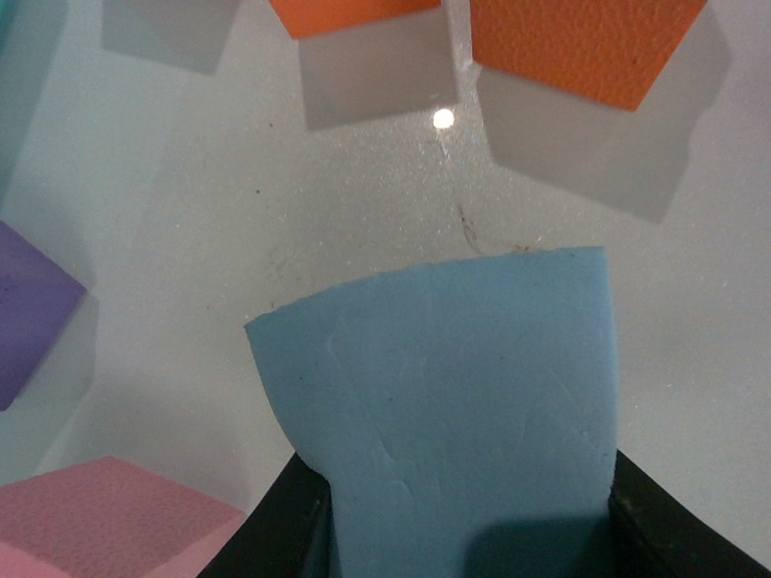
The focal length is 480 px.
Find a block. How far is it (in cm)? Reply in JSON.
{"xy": [604, 51], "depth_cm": 14.0}
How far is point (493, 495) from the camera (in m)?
0.072
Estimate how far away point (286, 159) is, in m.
0.184
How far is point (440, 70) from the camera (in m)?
0.174
